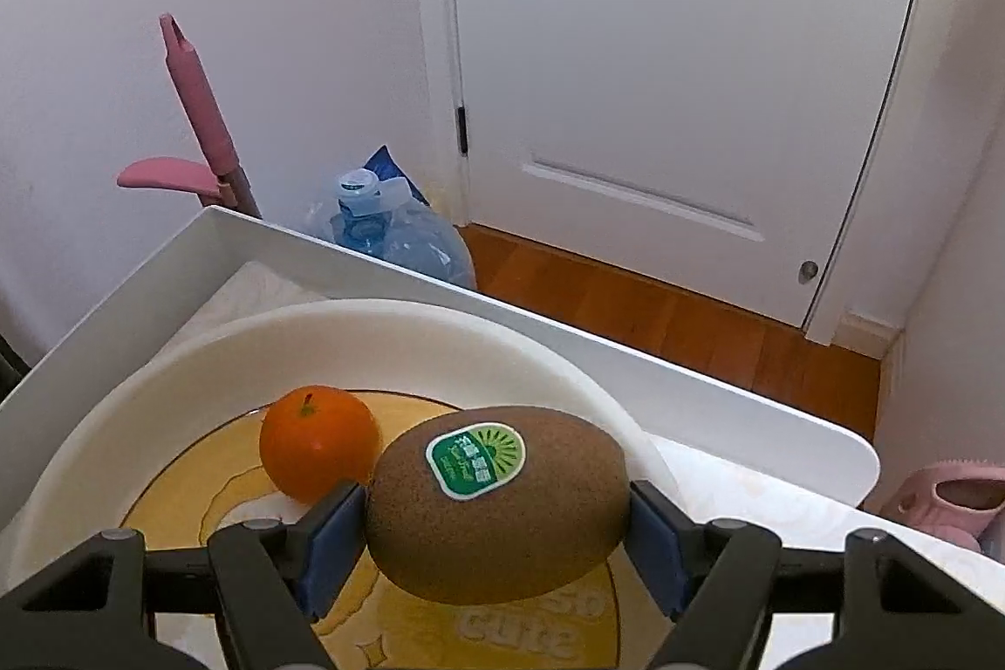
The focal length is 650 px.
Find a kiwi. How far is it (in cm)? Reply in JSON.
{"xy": [487, 504], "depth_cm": 11.6}
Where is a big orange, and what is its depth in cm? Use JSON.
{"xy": [317, 434], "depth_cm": 18.0}
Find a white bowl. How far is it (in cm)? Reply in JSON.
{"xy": [458, 358], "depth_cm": 20.8}
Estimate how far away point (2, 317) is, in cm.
57.9
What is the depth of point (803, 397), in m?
1.131
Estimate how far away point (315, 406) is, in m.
0.184
